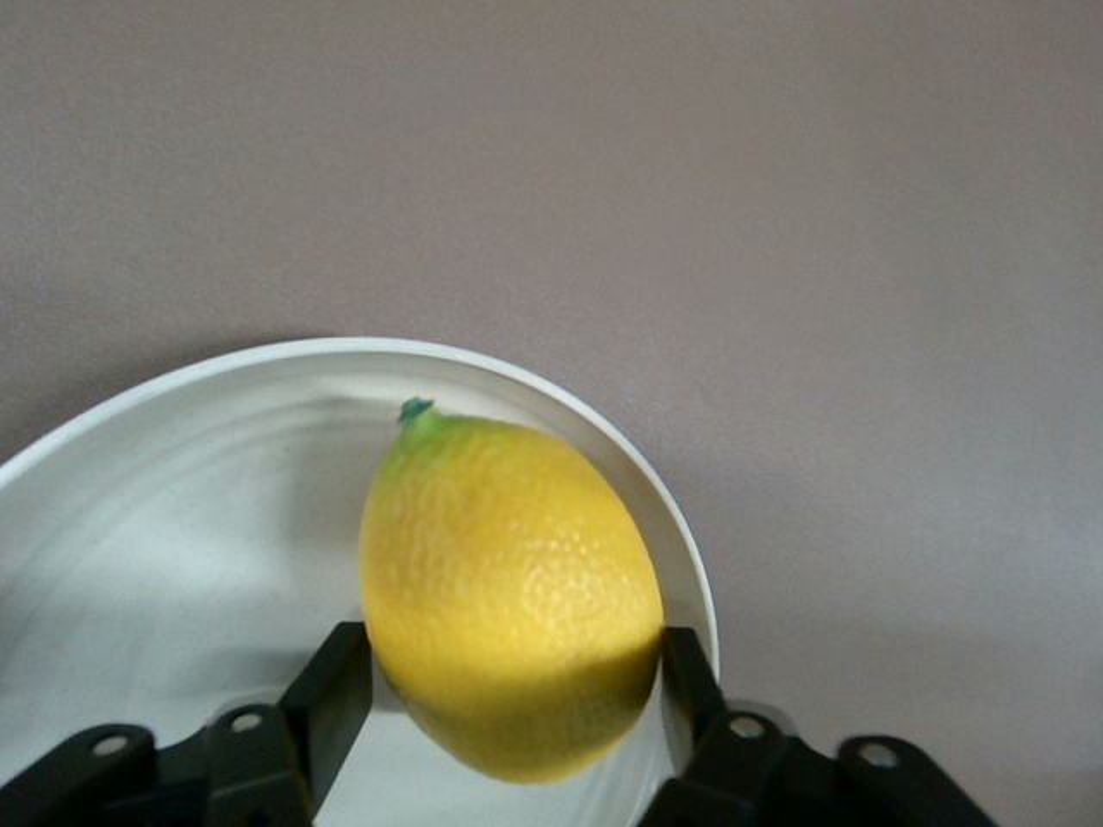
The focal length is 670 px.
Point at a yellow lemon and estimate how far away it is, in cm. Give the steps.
Position in the image: (510, 588)
Edges: (465, 764), (549, 435)
Apparent size = sqrt((549 - 465)^2 + (764 - 435)^2) = 340 px
Real size: about 6.8 cm
Distance from the camera = focal length * real size / apparent size = 670 * 6.8 / 340 = 13.4 cm
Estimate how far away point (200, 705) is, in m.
0.150
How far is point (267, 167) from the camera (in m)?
0.154
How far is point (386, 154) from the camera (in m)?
0.166
